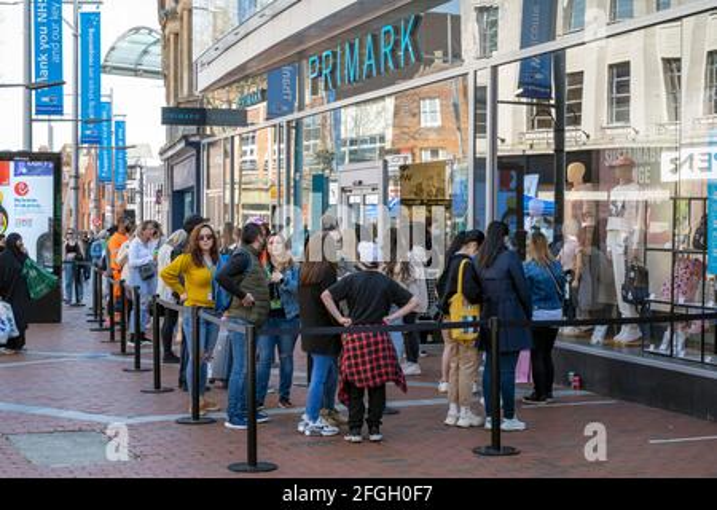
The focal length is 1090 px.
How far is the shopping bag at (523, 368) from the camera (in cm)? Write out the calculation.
Edges: (522, 350), (524, 383)
Actual size: about 37.0 cm
Apparent size = sqrt((524 - 522)^2 + (383 - 350)^2) = 33 px
Depth = focal length * actual size / apparent size = 1090 * 37.0 / 33 = 1222.1 cm
